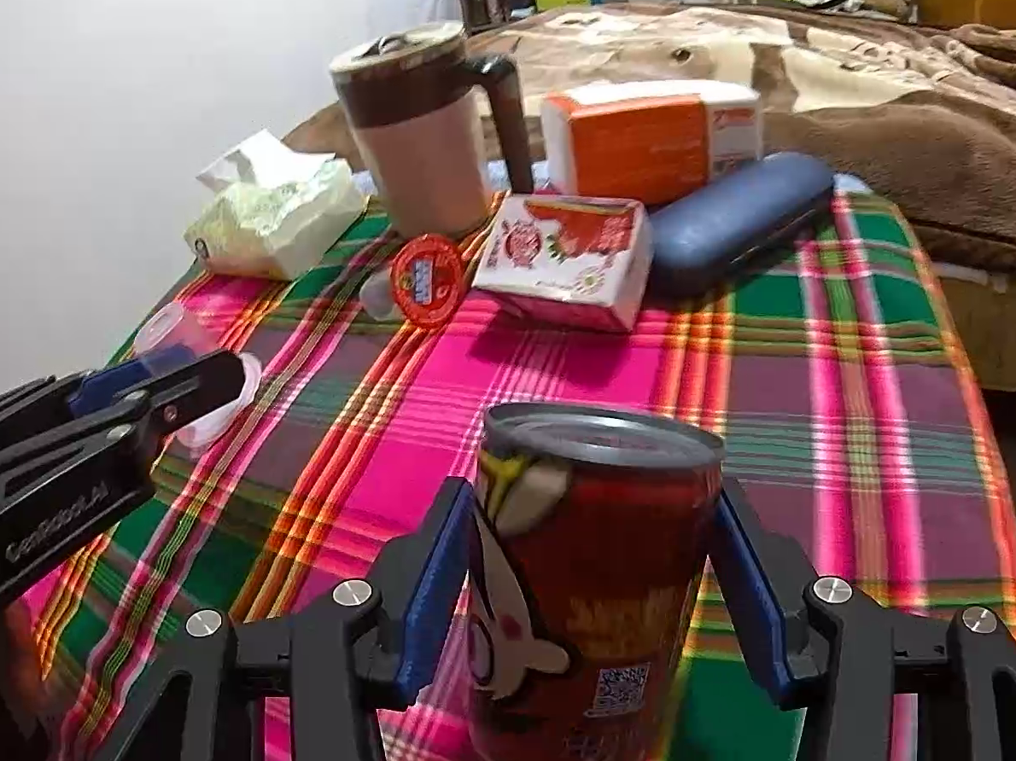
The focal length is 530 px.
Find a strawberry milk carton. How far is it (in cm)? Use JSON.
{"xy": [568, 260], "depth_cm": 22.6}
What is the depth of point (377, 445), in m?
0.211
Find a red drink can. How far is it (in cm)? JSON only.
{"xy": [589, 589], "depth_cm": 8.6}
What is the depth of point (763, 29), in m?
1.075
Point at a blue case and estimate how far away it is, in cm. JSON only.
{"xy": [734, 222], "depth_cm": 25.8}
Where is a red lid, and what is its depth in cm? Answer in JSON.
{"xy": [427, 283], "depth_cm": 25.3}
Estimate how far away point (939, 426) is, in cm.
17.6
